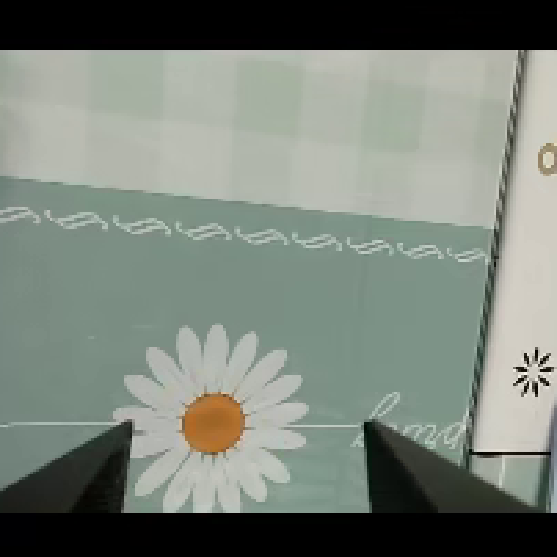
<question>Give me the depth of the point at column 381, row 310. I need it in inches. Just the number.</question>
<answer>16</answer>
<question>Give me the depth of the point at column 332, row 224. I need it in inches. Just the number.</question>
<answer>16</answer>
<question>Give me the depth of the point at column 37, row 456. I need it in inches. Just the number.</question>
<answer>14</answer>
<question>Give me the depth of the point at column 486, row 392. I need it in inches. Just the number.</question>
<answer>17</answer>
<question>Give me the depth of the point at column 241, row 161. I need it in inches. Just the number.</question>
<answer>15</answer>
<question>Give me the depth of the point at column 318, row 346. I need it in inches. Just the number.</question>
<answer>16</answer>
